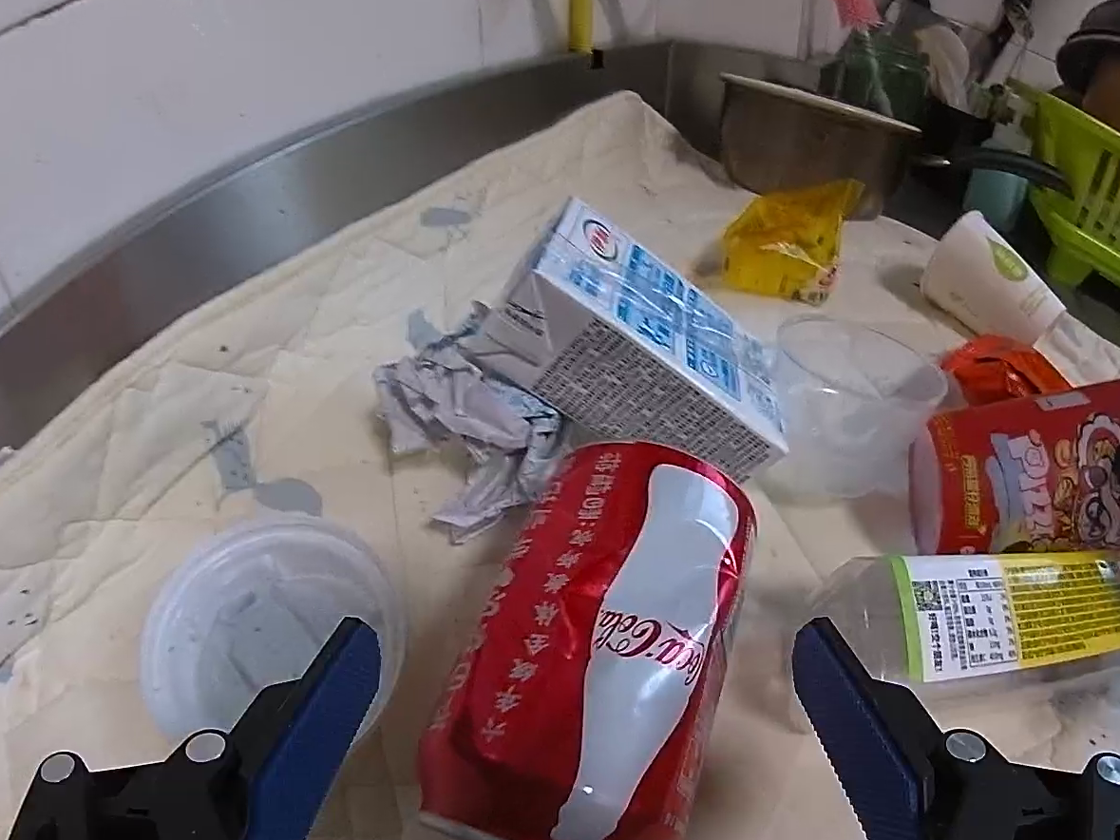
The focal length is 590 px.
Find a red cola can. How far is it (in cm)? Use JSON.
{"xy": [569, 730], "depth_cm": 10.4}
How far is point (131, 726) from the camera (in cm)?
14.1
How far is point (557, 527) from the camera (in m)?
0.143
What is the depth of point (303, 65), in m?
0.215
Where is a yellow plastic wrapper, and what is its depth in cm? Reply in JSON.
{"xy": [785, 240], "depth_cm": 30.6}
